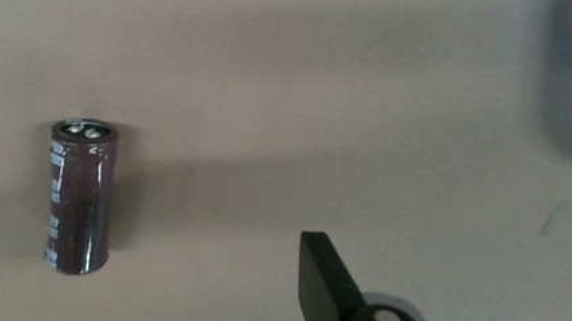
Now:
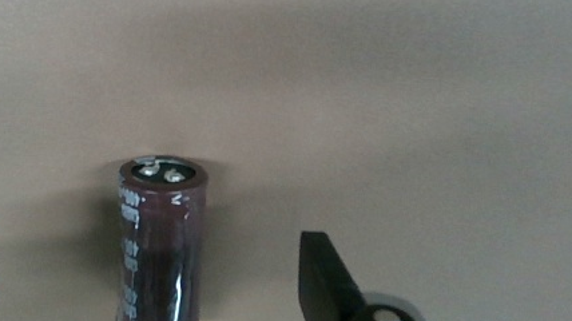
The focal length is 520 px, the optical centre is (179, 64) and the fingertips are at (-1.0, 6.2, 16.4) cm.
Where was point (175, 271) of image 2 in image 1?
[90, 204]
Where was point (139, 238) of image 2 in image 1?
[63, 178]
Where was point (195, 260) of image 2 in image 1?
[107, 196]
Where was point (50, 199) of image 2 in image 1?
out of view
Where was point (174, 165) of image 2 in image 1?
[95, 126]
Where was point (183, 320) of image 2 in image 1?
[97, 243]
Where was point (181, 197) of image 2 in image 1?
[96, 148]
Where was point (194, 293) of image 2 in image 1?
[106, 222]
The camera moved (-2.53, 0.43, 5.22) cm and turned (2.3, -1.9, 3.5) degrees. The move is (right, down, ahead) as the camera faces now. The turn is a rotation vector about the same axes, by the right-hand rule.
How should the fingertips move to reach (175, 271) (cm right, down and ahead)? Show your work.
Same point in image 1: (90, 204)
Lens distortion: small
Corrected for the turn = (90, 204) rotated by (-2.3, 1.9, -3.5) degrees = (116, 231)
Parallax in x = 116 - 175 = -59 px
Pixels from centre = 116 - 179 = -63 px
Depth = (focal length × move right - pixels from centre × move ahead) / parallax = (520 × (-2.53) - (-63) × 5.22) / (-59) = (-1315.6 - (-328.86)) / (-59) = -986.74 / (-59) = 16.7 cm
Right of the camera = (x - centre x) × depth / focal length = (175 - 179) × 16.7 / 520 = -0.1 cm
Down from the camera = (y - centre y) × depth / focal length = (271 - 64) × 16.7 / 520 = 6.6 cm
From the fingertips = (right, down, depth) - fingertips = (-0.1, 6.6, 16.7) - (-1.0, 6.2, 16.4) = (0.9, 0.4, 0.3) cm
Between the fingers? yes
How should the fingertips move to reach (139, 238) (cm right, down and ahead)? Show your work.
Same point in image 1: (63, 178)
Lens distortion: small
Corrected for the turn = (63, 178) rotated by (-2.3, 1.9, -3.5) degrees = (88, 206)
Parallax in x = 88 - 139 = -51 px
Pixels from centre = 88 - 179 = -91 px
Depth = (focal length × move right - pixels from centre × move ahead) / parallax = (520 × (-2.53) - (-91) × 5.22) / (-51) = (-1315.6 - (-475.02)) / (-51) = -840.58 / (-51) = 16.5 cm
Right of the camera = (x - centre x) × depth / focal length = (139 - 179) × 16.5 / 520 = -1.3 cm
Down from the camera = (y - centre y) × depth / focal length = (238 - 64) × 16.5 / 520 = 5.5 cm
From the fingertips = (right, down, depth) - fingertips = (-1.3, 5.5, 16.5) - (-1.0, 6.2, 16.4) = (-0.3, -0.7, 0.1) cm
Between the fingers? yes
